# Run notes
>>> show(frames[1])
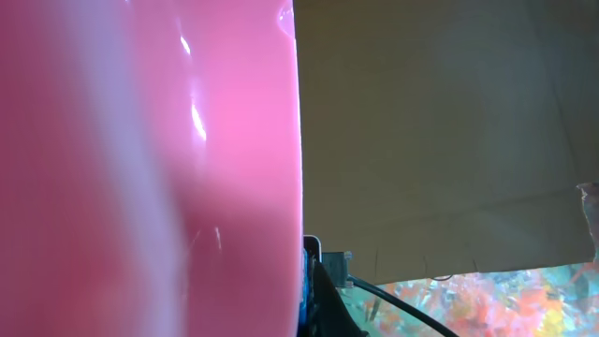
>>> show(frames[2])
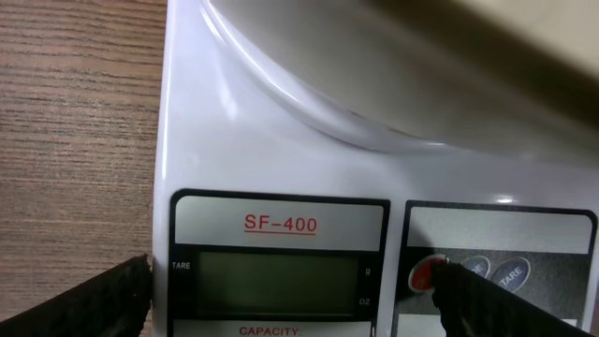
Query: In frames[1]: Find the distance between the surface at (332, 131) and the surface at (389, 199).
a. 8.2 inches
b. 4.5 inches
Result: a
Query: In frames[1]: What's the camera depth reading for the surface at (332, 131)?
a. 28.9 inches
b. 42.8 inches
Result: a
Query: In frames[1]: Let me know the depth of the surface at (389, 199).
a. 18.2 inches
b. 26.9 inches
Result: b
